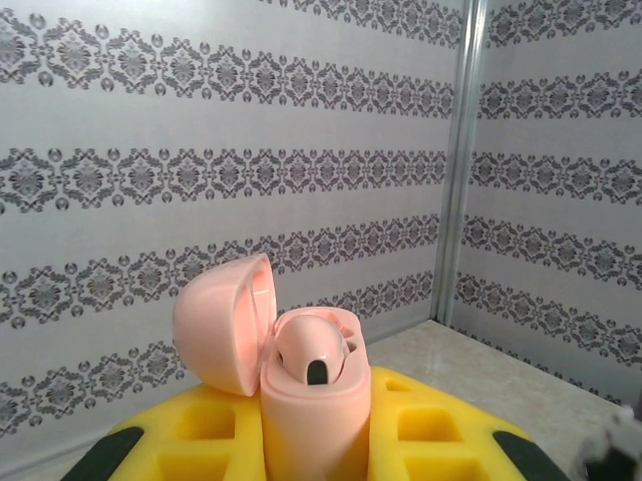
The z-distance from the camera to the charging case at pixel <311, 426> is 6.3 cm.
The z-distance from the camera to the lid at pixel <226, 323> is 6.6 cm.
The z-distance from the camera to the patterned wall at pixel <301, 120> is 61.8 cm.
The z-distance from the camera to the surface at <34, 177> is 43.2 cm.
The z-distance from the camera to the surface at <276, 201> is 62.4 cm.
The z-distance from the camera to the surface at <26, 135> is 42.0 cm.
